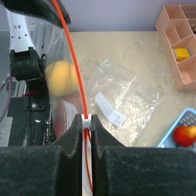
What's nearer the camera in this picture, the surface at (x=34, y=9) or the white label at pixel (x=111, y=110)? the surface at (x=34, y=9)
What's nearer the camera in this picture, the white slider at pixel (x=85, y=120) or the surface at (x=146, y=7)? the white slider at pixel (x=85, y=120)
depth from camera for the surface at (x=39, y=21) It's 65.4 cm away.
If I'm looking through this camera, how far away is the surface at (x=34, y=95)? Maybe 49.9 cm.
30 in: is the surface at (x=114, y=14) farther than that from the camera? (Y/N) N
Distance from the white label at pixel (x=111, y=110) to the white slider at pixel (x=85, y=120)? My estimate is 37.0 cm.
